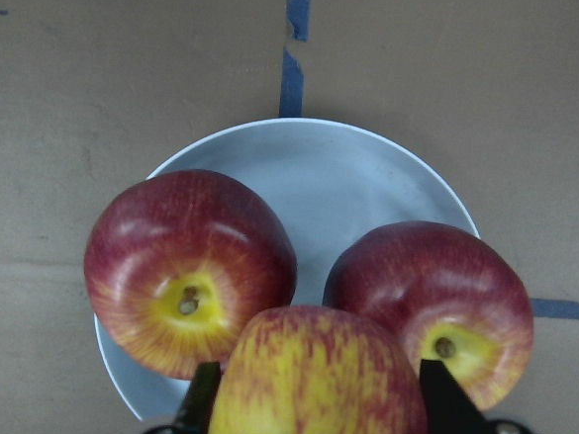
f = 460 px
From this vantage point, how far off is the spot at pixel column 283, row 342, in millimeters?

121 millimeters

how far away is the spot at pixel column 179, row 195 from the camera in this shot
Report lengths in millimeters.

159 millimeters

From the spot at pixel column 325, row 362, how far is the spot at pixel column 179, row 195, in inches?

3.1 inches

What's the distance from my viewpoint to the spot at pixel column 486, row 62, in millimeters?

207 millimeters

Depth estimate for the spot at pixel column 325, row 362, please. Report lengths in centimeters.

11.5 centimeters

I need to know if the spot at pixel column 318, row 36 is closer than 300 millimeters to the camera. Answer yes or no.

Yes

